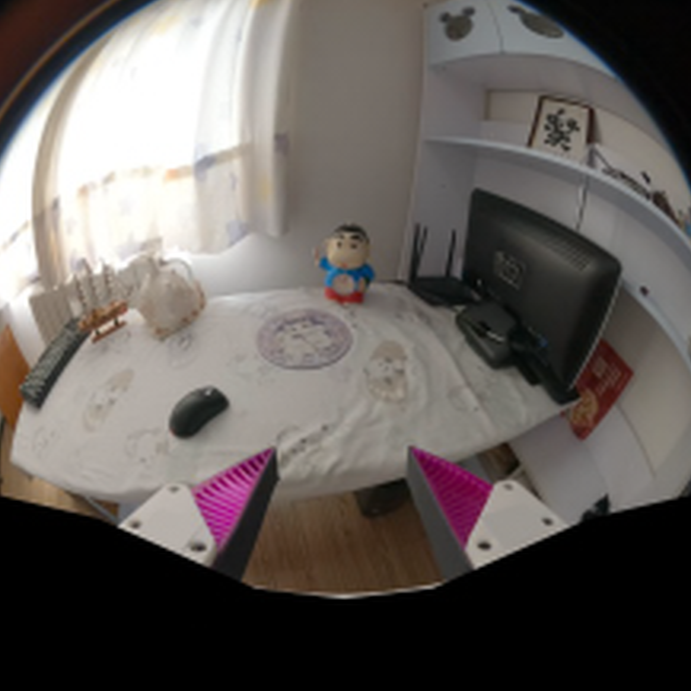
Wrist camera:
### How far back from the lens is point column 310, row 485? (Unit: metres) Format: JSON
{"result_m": 0.397}

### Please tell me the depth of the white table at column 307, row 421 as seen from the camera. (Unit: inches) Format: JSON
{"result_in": 18.6}

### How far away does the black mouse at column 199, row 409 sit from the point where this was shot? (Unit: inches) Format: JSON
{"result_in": 16.9}

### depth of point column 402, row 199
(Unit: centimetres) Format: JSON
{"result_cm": 94.2}

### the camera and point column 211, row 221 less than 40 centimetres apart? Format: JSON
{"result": false}

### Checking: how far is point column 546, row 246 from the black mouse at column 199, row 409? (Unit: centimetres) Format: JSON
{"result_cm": 76.0}

